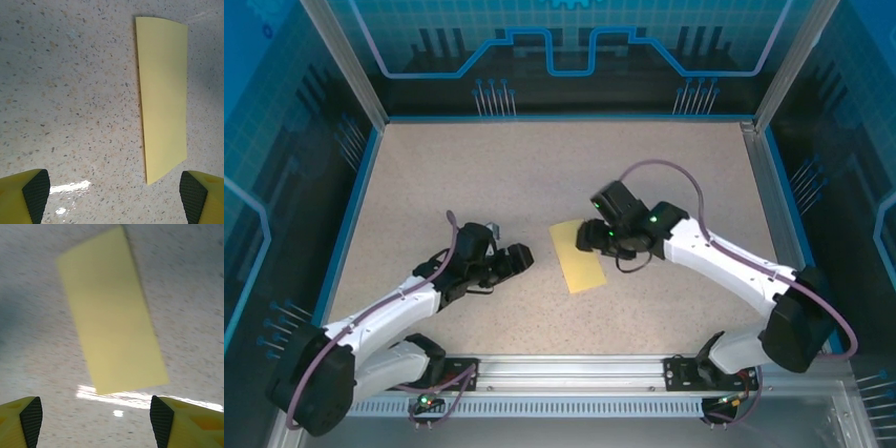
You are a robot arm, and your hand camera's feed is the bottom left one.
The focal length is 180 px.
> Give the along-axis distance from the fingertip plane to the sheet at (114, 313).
0.151 m
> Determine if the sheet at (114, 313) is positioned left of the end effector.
No
